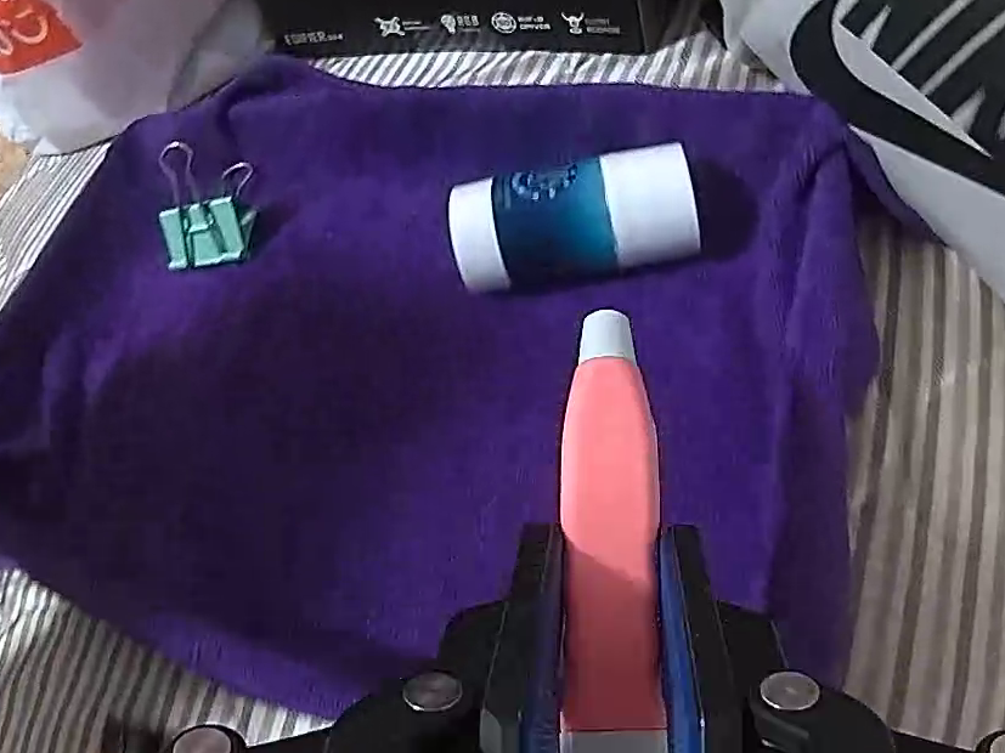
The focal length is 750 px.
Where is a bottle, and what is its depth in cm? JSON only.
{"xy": [572, 232], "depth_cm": 22.1}
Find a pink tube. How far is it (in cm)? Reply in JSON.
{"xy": [609, 481], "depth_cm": 12.0}
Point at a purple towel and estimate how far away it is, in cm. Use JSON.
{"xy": [354, 408], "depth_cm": 23.2}
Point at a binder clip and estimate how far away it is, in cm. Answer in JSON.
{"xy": [208, 232], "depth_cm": 27.3}
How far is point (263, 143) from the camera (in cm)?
28.9
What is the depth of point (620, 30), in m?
0.307
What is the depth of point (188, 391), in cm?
24.8
